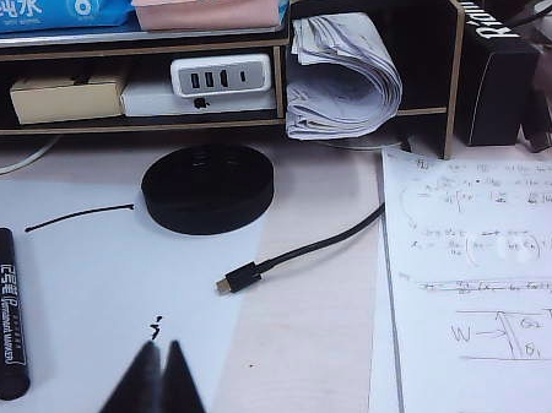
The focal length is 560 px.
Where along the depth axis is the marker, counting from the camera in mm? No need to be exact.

317

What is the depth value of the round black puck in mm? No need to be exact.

418

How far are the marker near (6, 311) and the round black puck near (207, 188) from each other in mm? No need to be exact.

162

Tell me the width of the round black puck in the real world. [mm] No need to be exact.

99

